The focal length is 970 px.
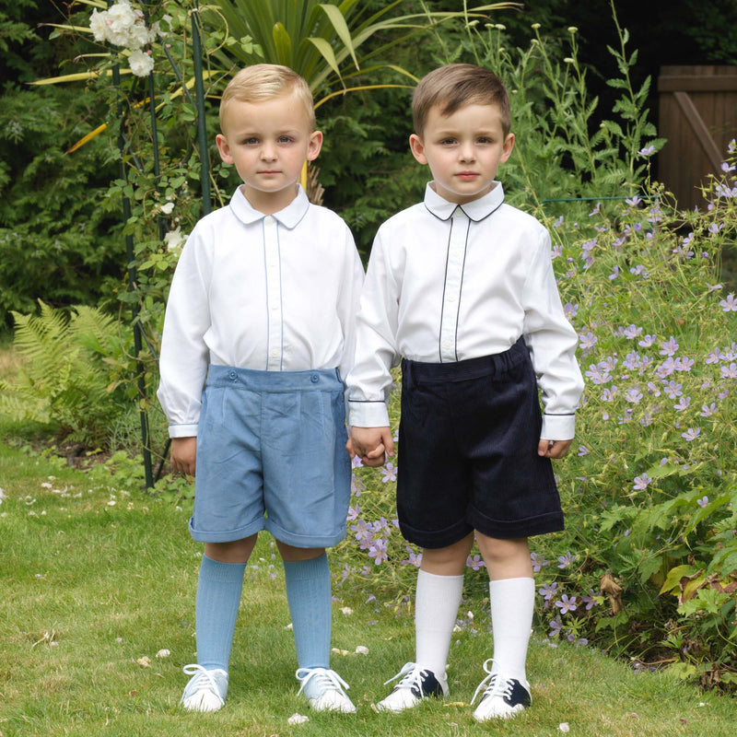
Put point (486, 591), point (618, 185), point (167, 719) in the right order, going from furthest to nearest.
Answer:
point (618, 185), point (486, 591), point (167, 719)

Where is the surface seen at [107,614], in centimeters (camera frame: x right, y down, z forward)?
(-85, 79, 315)

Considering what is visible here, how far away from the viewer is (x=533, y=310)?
228cm

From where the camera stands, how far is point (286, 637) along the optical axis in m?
2.92

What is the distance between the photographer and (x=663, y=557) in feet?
8.96

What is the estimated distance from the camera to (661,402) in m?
2.81

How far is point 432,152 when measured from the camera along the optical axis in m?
2.27

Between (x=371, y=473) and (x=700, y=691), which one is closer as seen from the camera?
(x=700, y=691)

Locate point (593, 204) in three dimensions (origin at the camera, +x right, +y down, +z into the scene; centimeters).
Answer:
(122, -89, 527)

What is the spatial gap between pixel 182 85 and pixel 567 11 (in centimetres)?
814

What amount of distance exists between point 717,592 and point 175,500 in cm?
259

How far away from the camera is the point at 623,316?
328 cm

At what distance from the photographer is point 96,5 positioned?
14.9 ft

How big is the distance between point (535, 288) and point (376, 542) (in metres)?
1.17

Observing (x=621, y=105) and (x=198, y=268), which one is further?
(x=621, y=105)

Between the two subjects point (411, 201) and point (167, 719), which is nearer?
point (167, 719)

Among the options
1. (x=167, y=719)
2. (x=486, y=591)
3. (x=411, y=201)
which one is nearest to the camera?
(x=167, y=719)

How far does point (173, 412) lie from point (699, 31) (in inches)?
416

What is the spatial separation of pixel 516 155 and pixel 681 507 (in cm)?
272

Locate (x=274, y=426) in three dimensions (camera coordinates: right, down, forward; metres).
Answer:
(-0.22, 0.14, 2.29)

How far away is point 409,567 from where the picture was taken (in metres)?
3.24

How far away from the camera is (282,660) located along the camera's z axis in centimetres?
274

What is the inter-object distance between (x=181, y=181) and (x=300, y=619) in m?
2.16
